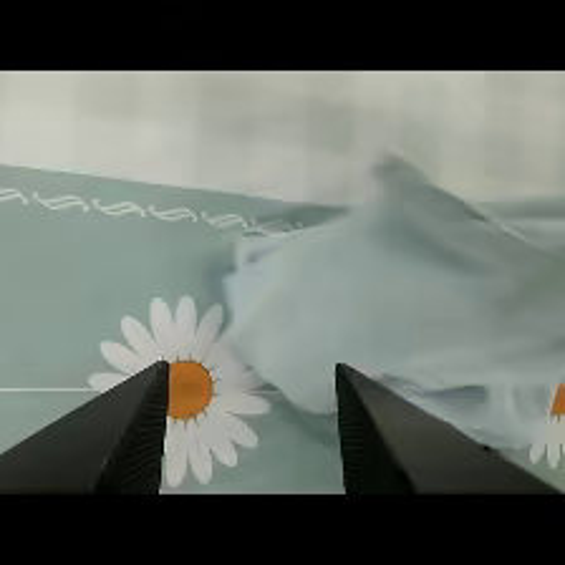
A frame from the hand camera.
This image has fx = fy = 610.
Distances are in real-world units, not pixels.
dist the spot at (291, 339) to the spot at (51, 261) - 0.163 m.
distance the spot at (92, 281) to the spot at (36, 404) - 0.079 m.
the spot at (150, 170) depth value - 0.386 m.
straight-line distance the spot at (150, 170) to the spot at (445, 344) - 0.251 m.
depth of the spot at (36, 404) - 0.354 m.
